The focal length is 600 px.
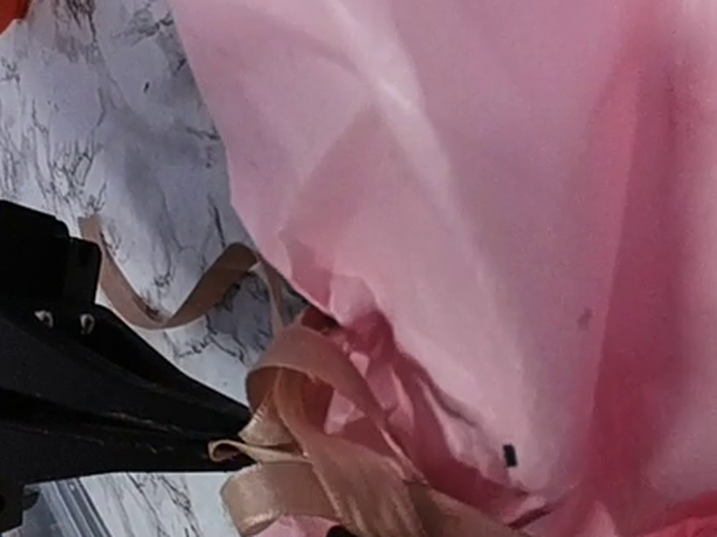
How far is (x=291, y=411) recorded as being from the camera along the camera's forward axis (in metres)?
0.10

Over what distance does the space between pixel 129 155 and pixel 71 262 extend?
8.5 centimetres

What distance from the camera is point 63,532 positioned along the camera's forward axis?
0.44 m

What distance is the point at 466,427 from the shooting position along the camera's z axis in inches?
3.73

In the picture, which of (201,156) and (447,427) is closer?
(447,427)

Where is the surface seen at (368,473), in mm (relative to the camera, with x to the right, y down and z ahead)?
(2, 33, 91)

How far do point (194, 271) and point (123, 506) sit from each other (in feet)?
0.59

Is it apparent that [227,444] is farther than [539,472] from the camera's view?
Yes

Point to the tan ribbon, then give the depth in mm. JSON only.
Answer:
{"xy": [333, 468], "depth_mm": 93}

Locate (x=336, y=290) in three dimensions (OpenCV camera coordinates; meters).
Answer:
(-0.004, 0.004, 0.103)

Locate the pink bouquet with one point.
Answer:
[541, 148]

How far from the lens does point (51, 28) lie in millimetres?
337

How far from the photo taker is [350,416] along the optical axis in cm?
10.3

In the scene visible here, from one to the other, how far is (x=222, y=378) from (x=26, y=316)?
8.3 cm

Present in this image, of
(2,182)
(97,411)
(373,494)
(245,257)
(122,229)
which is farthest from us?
(2,182)

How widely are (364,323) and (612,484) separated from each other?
0.05m

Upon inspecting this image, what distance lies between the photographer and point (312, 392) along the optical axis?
0.11m

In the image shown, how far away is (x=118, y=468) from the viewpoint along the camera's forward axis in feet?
0.42

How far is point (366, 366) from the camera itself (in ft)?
0.35
